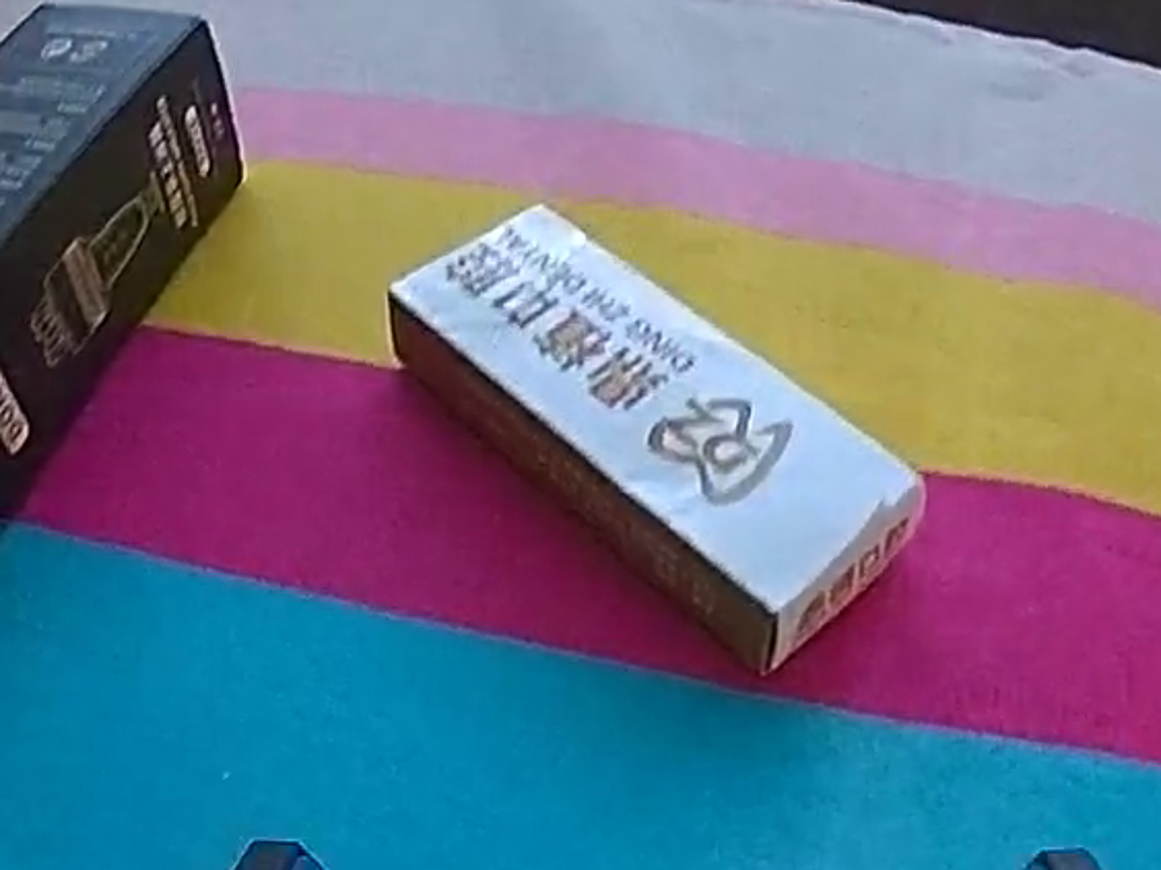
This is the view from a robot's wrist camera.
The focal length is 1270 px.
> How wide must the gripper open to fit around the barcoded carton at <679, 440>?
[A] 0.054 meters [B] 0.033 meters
[B]
